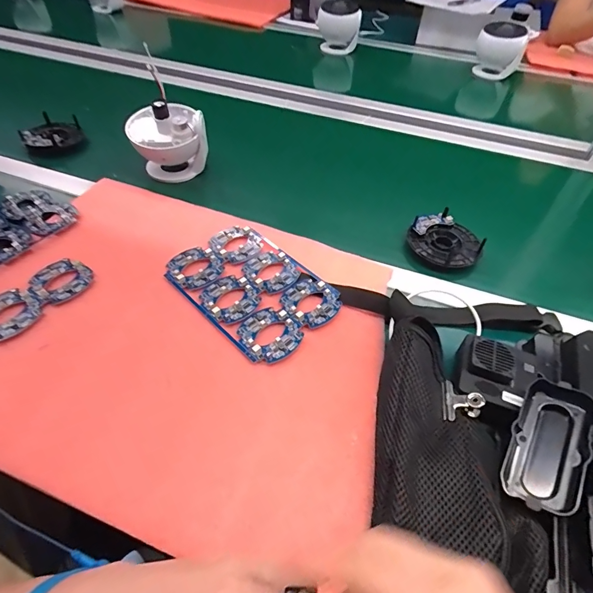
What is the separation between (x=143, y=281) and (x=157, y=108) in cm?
30.0

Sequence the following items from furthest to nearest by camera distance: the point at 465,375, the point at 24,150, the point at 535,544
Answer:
the point at 24,150
the point at 465,375
the point at 535,544

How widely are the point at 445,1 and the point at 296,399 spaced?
4.185 ft

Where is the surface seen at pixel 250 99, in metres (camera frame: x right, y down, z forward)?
(-0.108, -0.464, 0.888)

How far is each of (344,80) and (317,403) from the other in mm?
1119

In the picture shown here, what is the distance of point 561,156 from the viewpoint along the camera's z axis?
77.1 centimetres

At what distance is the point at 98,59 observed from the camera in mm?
987

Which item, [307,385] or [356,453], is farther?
[307,385]

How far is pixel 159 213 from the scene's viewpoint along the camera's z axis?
20.92 inches

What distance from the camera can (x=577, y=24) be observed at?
3.638 feet

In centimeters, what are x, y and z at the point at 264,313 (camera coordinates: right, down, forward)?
(-3.7, 2.0, 43.5)

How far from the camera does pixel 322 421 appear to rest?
1.191 ft

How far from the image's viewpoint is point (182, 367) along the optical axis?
40.1 centimetres

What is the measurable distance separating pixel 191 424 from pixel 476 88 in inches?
44.02

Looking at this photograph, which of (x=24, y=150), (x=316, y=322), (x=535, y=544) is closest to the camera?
(x=535, y=544)

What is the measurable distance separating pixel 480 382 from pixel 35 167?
2.444ft

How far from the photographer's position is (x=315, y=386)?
0.38 m

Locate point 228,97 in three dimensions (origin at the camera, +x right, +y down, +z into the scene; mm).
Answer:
(-156, -456, 863)

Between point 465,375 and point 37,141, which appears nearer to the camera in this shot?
point 465,375

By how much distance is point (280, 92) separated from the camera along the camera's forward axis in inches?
35.29

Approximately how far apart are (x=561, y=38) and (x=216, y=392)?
4.861 ft

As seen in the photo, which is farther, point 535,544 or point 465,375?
point 465,375

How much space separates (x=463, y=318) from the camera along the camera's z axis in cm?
46.0
